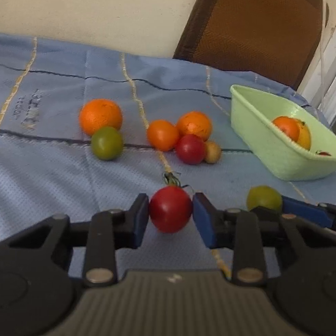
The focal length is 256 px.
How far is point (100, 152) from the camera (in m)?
0.200
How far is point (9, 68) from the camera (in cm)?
28.3
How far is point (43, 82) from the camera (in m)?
0.281
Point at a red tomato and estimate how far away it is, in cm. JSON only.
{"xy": [169, 209], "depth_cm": 14.2}
